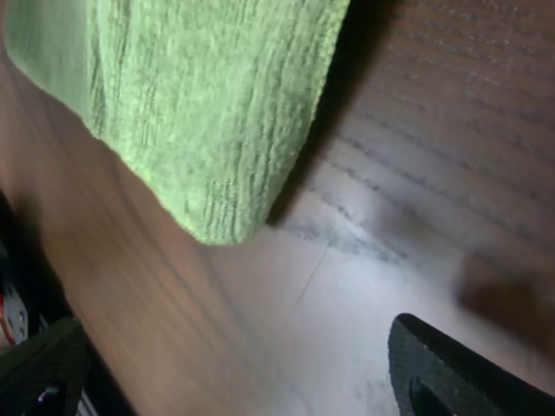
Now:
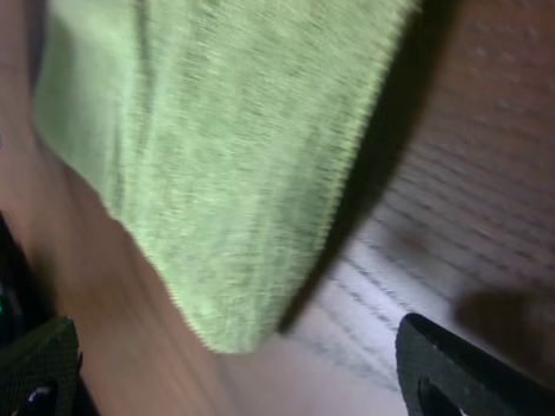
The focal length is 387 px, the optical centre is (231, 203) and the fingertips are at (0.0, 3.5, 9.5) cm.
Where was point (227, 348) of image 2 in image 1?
[218, 239]
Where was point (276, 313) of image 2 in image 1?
[267, 195]
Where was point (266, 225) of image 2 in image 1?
[256, 98]
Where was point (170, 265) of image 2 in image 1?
[157, 173]
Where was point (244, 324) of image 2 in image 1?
[234, 209]
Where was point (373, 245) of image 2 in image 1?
[366, 116]
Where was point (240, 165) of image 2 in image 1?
[228, 53]
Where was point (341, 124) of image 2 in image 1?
out of view
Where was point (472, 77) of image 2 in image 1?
out of view
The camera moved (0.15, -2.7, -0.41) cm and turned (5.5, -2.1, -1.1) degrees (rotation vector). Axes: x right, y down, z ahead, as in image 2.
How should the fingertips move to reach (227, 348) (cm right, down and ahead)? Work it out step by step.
Same point in image 1: (218, 239)
Lens distortion: small
Corrected for the turn = (218, 239) rotated by (-5.5, 2.1, 1.1) degrees = (231, 277)
Disparity in y = 277 - 348 = -71 px
Pixels from centre = 277 - 203 = 74 px
Depth = (focal length * move down - pixels from centre * move ahead) / disparity = (387 * (-2.7) - 74 * (-0.41)) / (-71) = (-1044.9 - (-30.34)) / (-71) = -1014.56 / (-71) = 14.3 cm
Right of the camera = (x - centre x) * depth / focal length = (227 - 231) * 14.3 / 387 = -0.1 cm
Down from the camera = (y - centre y) * depth / focal length = (348 - 203) * 14.3 / 387 = 5.4 cm
From the fingertips = (right, down, depth) - fingertips = (-0.1, 5.4, 14.3) - (0.0, 3.5, 9.5) = (-0.1, 1.9, 4.8) cm
Between the fingers? no
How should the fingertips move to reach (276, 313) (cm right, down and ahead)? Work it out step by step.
Same point in image 1: (267, 195)
Lens distortion: small
Corrected for the turn = (267, 195) rotated by (-5.5, 2.1, 1.1) degrees = (281, 233)
Disparity in y = 233 - 313 = -80 px
Pixels from centre = 233 - 203 = 30 px
Depth = (focal length * move down - pixels from centre * move ahead) / disparity = (387 * (-2.7) - 30 * (-0.41)) / (-80) = (-1044.9 - (-12.3)) / (-80) = -1032.6 / (-80) = 12.9 cm
Right of the camera = (x - centre x) * depth / focal length = (276 - 231) * 12.9 / 387 = 1.5 cm
Down from the camera = (y - centre y) * depth / focal length = (313 - 203) * 12.9 / 387 = 3.7 cm
From the fingertips = (right, down, depth) - fingertips = (1.5, 3.7, 12.9) - (0.0, 3.5, 9.5) = (1.5, 0.2, 3.4) cm
Between the fingers? no
